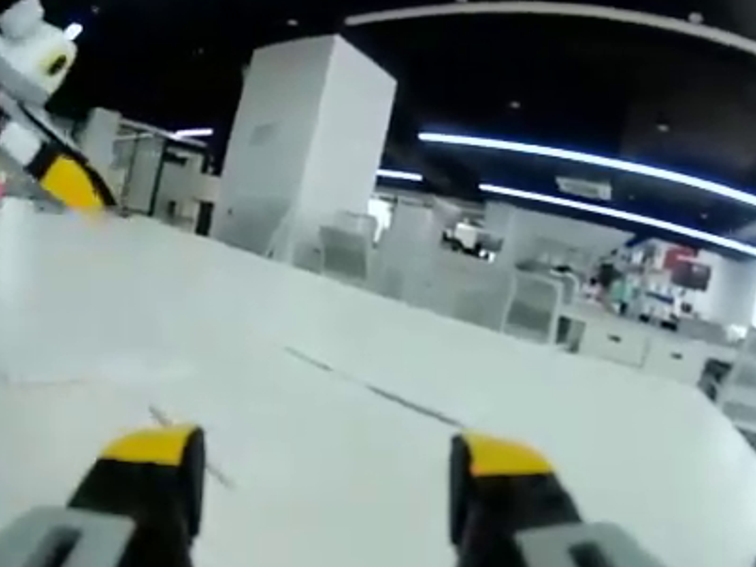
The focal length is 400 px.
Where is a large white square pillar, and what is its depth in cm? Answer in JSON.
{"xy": [313, 115], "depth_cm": 276.1}
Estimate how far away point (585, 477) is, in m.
0.246
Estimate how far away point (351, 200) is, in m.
3.169
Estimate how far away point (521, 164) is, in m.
4.427
